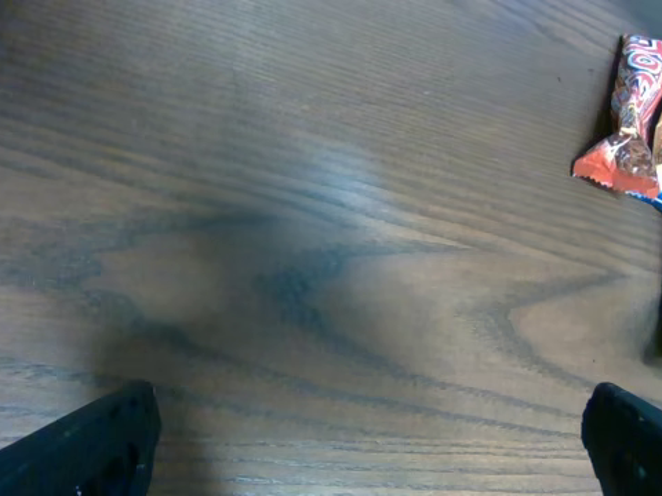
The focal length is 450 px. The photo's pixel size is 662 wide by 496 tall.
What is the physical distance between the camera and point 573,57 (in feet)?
1.052

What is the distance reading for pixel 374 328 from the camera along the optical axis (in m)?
0.213

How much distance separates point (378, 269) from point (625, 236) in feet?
0.585

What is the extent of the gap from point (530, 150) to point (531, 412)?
0.524ft

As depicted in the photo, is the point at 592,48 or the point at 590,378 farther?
the point at 592,48

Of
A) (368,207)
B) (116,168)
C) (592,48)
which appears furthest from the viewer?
(592,48)

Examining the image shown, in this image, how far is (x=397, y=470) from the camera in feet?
0.638

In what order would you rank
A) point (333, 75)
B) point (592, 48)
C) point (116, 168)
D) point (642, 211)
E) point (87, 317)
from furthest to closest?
point (592, 48), point (642, 211), point (333, 75), point (116, 168), point (87, 317)

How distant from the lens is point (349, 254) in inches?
8.71

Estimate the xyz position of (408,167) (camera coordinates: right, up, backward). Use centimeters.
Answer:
(4.4, 4.5, -24.8)

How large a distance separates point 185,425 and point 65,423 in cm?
11.0

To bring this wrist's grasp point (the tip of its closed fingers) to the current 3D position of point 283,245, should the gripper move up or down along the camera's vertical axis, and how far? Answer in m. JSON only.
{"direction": "up", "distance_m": 0.035}

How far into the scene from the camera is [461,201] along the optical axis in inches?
9.83

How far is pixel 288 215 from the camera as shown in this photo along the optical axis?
219 mm

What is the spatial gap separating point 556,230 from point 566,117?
0.091 meters

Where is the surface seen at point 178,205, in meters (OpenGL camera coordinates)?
(-0.068, 0.019, -0.207)

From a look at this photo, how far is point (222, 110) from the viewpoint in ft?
0.748

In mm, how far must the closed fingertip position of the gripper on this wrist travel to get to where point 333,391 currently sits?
108

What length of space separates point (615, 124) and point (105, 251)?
0.317m

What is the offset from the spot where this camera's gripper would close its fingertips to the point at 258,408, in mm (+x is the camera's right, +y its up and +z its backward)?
(-37, -33, -94)

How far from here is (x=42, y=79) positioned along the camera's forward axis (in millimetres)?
209

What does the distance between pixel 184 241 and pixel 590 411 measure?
0.552 ft

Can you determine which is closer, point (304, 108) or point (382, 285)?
point (382, 285)

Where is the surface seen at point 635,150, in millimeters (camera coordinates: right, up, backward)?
(197, 63, -273)

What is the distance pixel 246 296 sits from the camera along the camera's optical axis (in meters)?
0.202

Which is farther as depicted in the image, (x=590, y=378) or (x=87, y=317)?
(x=590, y=378)

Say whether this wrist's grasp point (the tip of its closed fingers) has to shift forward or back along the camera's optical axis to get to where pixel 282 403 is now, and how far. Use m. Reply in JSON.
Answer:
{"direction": "forward", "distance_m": 0.097}
